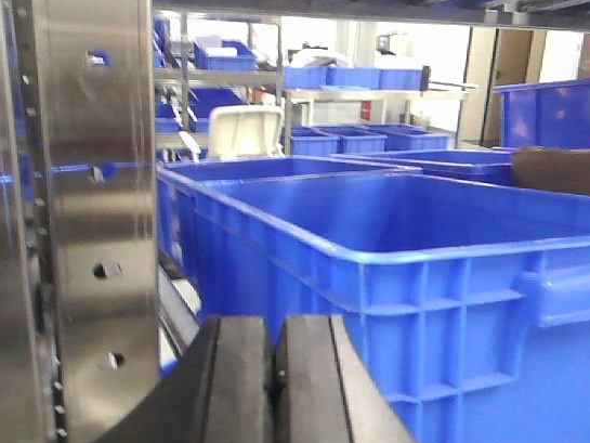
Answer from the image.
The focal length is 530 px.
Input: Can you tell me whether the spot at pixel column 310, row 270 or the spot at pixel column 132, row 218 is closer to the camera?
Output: the spot at pixel column 132, row 218
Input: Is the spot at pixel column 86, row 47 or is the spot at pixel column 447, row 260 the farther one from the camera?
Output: the spot at pixel column 447, row 260
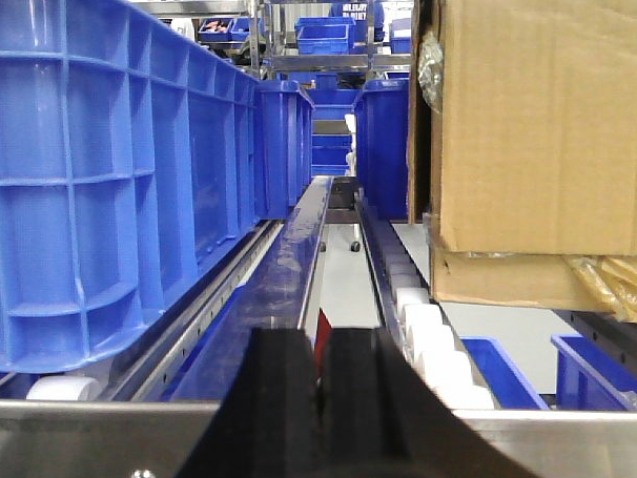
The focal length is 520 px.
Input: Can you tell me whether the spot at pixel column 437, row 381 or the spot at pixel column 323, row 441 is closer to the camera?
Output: the spot at pixel column 323, row 441
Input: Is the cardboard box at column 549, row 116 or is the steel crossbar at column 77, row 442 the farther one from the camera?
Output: the cardboard box
